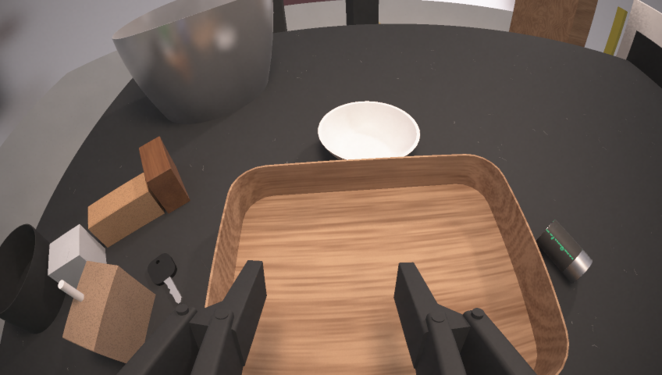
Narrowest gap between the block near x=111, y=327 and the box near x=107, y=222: 2.2 inches
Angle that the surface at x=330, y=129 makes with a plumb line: 35 degrees
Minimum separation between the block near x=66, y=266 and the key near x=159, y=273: 2.0 inches
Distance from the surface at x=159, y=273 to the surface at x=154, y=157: 4.1 inches
